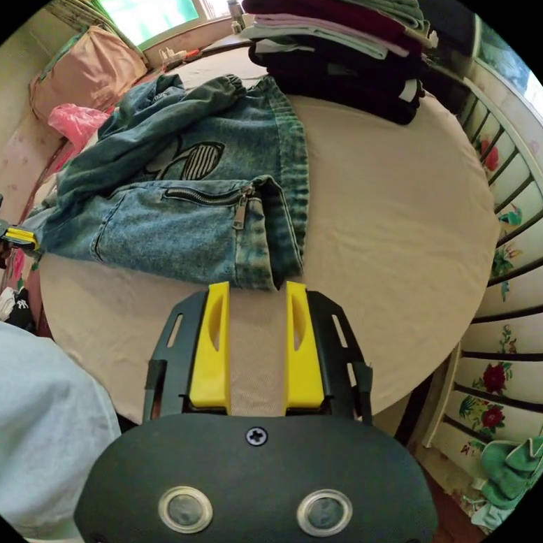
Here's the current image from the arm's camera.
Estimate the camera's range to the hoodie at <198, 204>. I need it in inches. Approx. 9.5 in.
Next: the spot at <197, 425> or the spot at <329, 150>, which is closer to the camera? The spot at <197, 425>.
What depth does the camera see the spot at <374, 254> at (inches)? Approx. 9.3 in.
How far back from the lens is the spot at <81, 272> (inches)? Approx. 11.6 in.
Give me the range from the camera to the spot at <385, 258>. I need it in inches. Approx. 9.1 in.
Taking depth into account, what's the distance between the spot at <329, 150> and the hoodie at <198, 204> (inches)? Approx. 9.2 in.
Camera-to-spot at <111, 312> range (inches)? Approx. 10.2 in.
